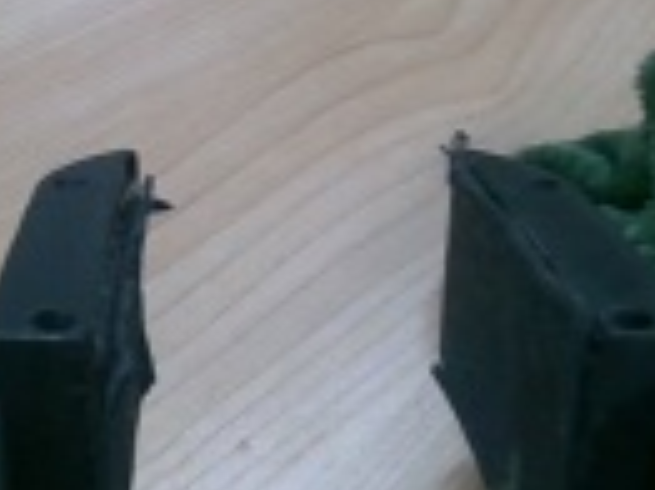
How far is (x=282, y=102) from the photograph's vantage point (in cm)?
28.8

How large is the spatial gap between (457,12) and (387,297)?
0.330 ft

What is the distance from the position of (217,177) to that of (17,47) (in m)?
0.069

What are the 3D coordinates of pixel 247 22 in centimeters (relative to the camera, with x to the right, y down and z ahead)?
(-2.3, -6.3, 30.3)

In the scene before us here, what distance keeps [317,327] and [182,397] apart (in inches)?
1.41

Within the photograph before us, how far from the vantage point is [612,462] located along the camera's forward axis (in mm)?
79

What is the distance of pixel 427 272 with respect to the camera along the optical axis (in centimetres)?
26.5

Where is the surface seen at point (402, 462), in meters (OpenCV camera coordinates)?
(0.015, 0.046, 0.237)

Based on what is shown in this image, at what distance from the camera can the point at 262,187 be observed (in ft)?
0.892

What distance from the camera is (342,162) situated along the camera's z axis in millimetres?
280

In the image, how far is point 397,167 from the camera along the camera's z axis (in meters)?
0.282

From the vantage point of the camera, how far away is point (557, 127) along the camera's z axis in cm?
29.8

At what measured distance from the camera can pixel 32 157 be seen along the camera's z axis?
0.266 meters

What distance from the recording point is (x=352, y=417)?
241mm

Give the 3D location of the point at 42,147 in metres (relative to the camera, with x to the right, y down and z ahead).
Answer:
(-0.072, -0.025, 0.268)
